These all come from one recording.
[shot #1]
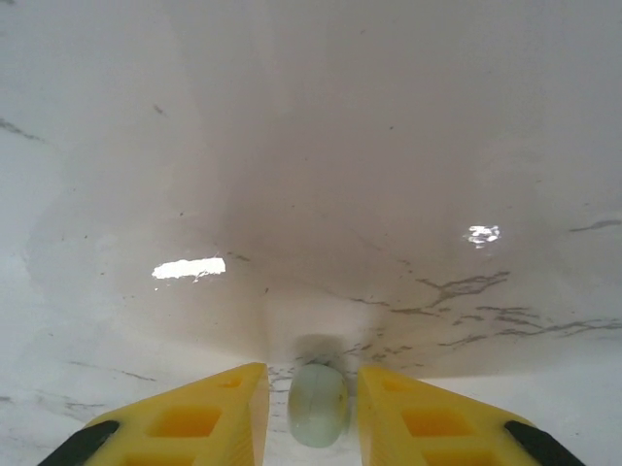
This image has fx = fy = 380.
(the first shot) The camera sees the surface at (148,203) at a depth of 8.0 cm.
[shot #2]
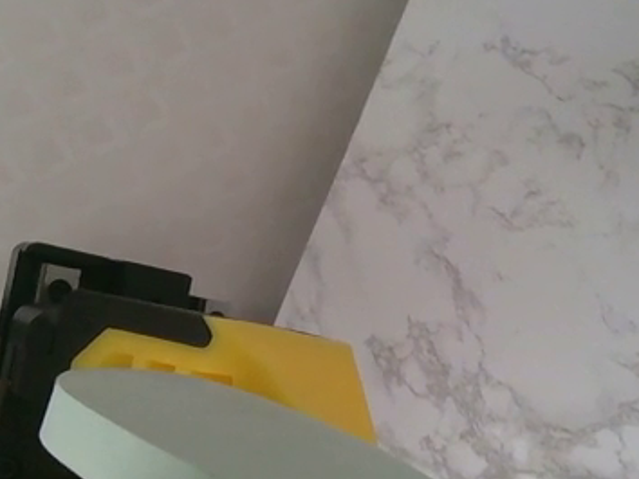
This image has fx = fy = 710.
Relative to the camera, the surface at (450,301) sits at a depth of 54.4 cm.
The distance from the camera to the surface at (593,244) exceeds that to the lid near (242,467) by 37.7 cm.
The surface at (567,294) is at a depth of 45.5 cm.
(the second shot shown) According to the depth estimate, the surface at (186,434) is 7.9 cm from the camera.
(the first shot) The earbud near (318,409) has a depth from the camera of 9.2 cm.
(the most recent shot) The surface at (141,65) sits 68.1 cm from the camera.
